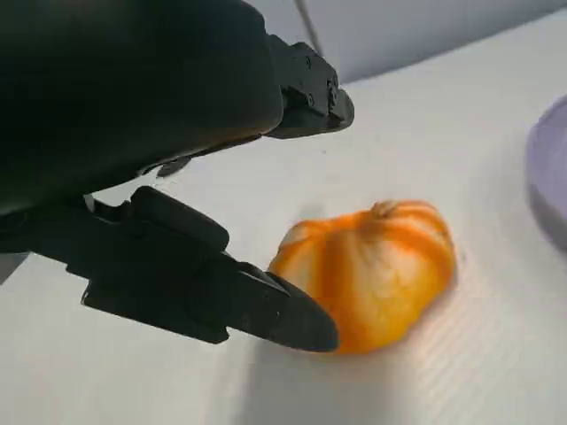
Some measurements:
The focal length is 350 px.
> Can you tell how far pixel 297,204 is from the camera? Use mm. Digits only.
331
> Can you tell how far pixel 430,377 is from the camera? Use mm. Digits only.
170
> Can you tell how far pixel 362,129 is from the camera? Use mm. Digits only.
388
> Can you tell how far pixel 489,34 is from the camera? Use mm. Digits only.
432
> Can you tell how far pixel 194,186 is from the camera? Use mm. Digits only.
460
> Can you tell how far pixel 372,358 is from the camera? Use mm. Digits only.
190
